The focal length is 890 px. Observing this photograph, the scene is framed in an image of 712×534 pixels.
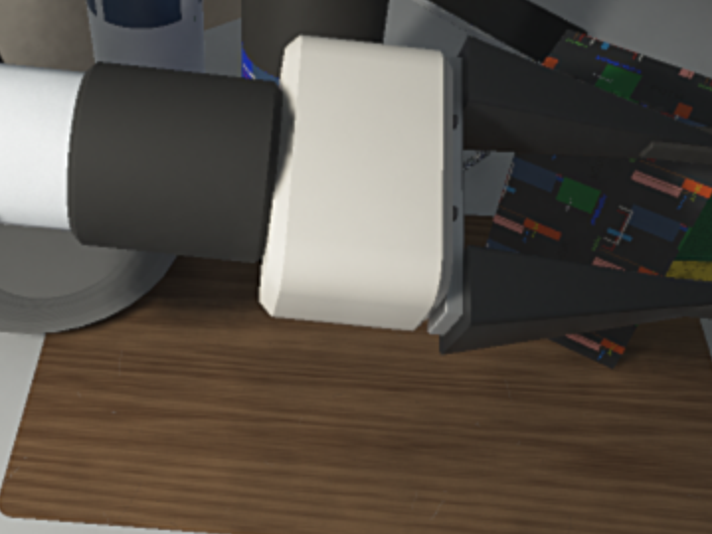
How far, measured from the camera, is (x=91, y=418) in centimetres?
48.5

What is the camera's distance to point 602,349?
0.537 m

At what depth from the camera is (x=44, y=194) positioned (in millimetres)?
276

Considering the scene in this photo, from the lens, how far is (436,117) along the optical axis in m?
0.297

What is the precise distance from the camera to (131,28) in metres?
0.549

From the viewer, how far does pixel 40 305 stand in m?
0.521

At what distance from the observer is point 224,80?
0.949 ft

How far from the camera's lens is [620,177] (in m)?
0.453
